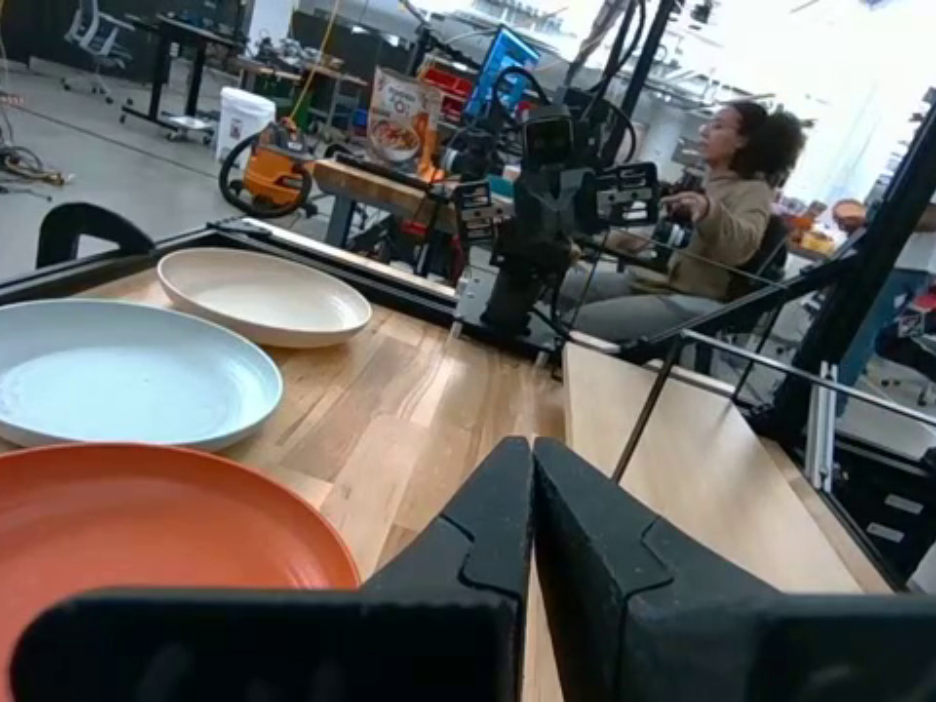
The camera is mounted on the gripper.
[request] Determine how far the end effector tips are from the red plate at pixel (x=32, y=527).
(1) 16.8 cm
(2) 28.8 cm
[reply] (2)
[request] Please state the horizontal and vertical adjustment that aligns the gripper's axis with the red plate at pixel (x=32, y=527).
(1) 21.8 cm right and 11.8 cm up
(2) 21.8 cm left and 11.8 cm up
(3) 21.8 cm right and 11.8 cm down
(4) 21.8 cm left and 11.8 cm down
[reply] (4)
